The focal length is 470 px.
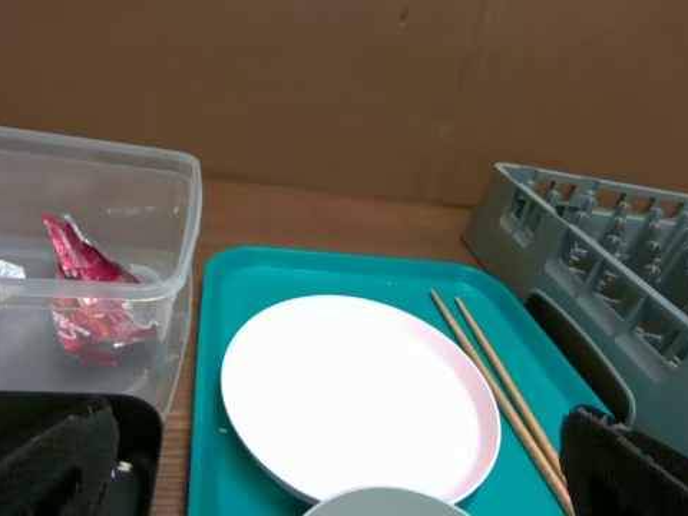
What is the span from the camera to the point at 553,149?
2.230 feet

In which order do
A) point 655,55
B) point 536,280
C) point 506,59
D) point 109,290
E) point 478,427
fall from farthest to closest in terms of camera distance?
point 655,55 → point 506,59 → point 536,280 → point 478,427 → point 109,290

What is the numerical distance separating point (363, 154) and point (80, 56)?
1.119 feet

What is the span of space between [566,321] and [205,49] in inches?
18.36

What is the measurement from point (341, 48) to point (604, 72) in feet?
1.207

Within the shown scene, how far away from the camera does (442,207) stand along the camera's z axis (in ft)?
2.252

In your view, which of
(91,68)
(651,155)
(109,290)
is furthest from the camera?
(651,155)

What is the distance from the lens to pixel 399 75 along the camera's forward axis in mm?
574

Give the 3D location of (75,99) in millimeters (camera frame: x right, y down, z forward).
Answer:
(-299, -177, 513)

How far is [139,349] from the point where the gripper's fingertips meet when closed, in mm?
180

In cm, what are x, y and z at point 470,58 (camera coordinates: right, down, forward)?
(15.9, -25.1, 58.3)

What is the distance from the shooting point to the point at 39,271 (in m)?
0.356

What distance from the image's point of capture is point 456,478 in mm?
278

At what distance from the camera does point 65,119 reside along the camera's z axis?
0.523 meters

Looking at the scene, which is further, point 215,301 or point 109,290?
point 215,301

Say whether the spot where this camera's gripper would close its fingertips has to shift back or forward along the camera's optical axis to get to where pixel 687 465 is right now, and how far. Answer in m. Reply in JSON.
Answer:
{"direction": "back", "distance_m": 0.028}

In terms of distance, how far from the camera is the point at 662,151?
2.377ft

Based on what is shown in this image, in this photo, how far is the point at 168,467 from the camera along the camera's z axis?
0.254 meters

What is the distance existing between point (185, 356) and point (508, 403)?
23.9cm

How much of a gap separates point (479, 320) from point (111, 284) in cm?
33.6

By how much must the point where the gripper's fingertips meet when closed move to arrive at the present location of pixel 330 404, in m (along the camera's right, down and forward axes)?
(-0.008, 0.064, 0.215)

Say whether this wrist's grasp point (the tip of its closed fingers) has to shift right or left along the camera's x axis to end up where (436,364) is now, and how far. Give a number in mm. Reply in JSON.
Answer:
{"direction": "right", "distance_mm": 73}

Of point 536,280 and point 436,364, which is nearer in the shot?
point 436,364

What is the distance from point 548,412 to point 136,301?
307 mm

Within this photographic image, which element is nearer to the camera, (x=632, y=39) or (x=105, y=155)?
(x=105, y=155)

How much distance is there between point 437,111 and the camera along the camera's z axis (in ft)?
2.002

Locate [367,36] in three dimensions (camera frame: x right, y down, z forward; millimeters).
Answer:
(28, -258, 542)
